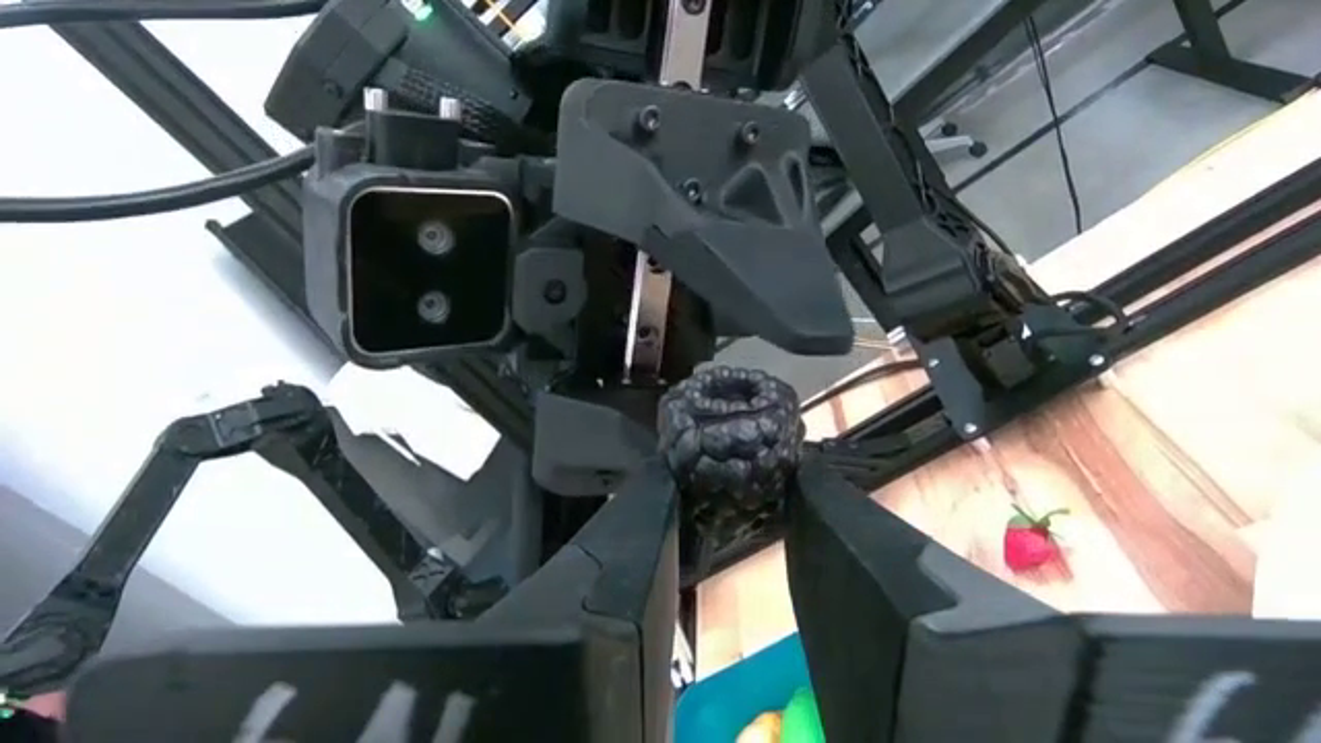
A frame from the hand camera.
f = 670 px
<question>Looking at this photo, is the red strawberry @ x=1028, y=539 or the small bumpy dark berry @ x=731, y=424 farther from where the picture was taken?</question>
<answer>the red strawberry</answer>
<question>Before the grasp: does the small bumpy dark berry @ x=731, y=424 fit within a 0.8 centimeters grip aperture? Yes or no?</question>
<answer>no</answer>
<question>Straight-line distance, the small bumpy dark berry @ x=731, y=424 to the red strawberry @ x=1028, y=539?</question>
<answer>43.6 centimeters</answer>
